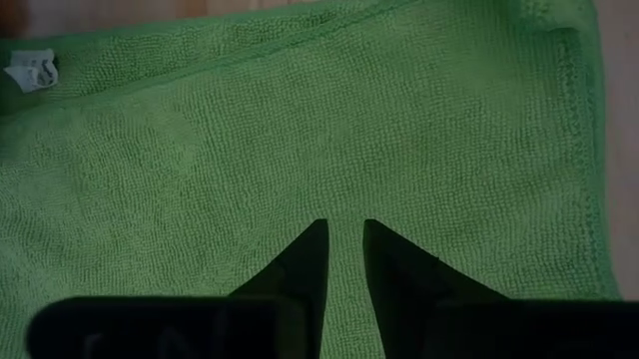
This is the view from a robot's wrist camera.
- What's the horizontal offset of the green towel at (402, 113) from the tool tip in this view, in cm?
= 2.5 to the right
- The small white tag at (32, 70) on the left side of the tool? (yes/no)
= yes
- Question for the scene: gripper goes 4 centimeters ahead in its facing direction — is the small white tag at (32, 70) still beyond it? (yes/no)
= yes
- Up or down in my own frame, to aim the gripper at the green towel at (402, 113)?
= up
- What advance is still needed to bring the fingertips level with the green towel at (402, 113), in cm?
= 4.6
